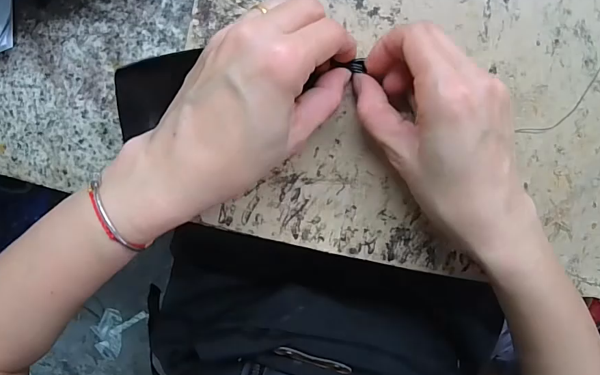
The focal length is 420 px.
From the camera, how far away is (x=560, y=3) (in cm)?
23.0

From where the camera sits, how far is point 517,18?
0.234 metres

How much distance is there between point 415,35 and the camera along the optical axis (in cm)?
19.3

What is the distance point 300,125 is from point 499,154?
101 mm

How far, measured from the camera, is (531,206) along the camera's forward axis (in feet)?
0.685

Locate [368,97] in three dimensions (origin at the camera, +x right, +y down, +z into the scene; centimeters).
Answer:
(3.8, -4.8, 22.2)

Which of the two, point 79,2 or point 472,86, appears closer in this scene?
point 472,86

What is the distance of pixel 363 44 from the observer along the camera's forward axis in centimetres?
23.8

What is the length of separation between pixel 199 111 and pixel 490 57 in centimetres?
18.4

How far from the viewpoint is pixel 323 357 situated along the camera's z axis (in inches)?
11.32

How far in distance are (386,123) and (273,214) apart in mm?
91

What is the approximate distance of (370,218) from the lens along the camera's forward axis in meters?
0.262

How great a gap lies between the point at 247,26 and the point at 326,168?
107mm

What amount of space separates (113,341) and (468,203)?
1.136m

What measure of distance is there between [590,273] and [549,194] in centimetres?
8.8

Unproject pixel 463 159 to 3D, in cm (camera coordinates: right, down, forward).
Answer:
(7.7, -1.3, 18.8)

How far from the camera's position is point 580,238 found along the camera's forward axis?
0.269m

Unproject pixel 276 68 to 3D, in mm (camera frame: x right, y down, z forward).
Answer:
(-9, -49, 168)

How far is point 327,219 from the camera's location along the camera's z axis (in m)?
0.262

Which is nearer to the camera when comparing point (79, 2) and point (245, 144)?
point (245, 144)
